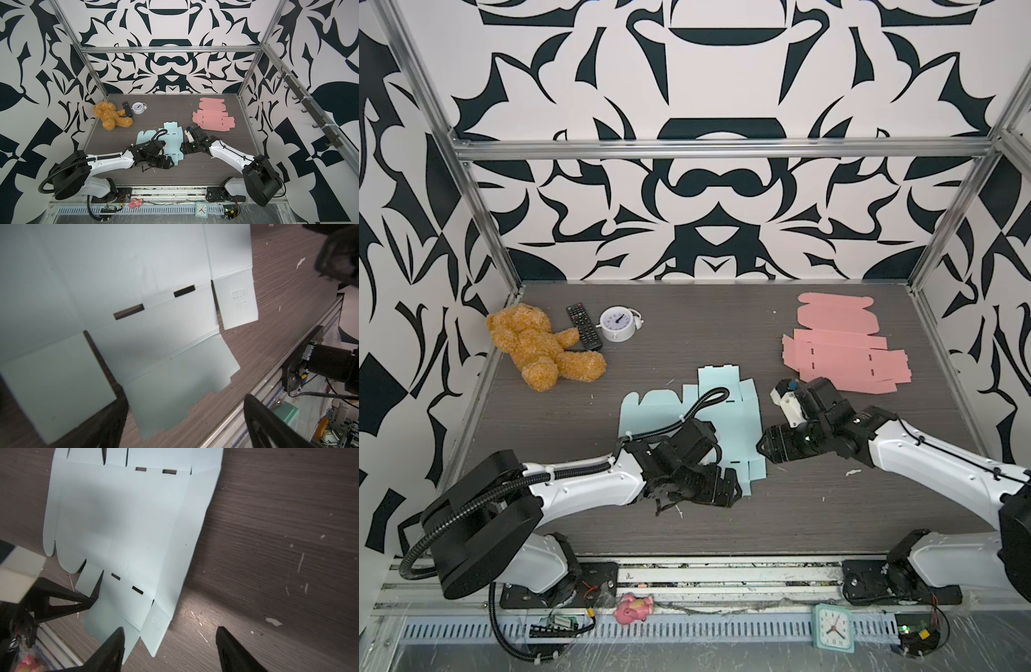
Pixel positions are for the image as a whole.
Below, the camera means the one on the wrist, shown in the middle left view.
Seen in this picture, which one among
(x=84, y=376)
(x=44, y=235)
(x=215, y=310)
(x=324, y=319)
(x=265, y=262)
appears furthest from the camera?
(x=324, y=319)

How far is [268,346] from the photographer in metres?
0.21

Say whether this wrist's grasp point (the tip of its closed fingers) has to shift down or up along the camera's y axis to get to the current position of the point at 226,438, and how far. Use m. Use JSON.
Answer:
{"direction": "down", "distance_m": 0.101}

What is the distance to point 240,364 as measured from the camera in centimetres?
17.6

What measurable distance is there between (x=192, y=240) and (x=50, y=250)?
0.09m

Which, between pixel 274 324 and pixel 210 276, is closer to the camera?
pixel 210 276

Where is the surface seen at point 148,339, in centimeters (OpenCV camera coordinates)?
(-2.8, 0.6, 9.9)

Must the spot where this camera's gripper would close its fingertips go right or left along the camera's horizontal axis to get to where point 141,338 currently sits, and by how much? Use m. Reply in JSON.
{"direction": "left", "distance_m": 0.032}

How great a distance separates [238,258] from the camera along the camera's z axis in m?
0.13

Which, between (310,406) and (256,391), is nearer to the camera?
(256,391)

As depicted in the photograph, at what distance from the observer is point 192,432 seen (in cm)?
14.9

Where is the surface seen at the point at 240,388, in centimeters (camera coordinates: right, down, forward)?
(8.3, 8.1, 18.6)

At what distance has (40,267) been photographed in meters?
0.06

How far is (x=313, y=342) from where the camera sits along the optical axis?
28.1 cm

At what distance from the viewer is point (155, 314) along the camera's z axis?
0.10 metres

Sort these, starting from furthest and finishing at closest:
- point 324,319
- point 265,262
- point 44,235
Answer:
point 324,319 → point 265,262 → point 44,235

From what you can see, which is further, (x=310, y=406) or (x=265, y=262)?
(x=310, y=406)

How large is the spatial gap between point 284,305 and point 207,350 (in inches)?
7.05

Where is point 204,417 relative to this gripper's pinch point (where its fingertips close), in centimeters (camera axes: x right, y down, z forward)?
(2.7, 5.0, 6.2)

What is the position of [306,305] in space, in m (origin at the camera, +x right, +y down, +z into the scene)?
(0.260, -0.051, 0.267)

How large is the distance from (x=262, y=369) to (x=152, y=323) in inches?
8.02

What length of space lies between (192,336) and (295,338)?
27.2cm

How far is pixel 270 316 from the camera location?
194 mm

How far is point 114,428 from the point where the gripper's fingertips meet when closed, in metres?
0.05

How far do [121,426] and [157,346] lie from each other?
0.197ft

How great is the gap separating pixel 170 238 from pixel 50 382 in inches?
4.60

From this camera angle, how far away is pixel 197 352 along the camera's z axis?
0.12m
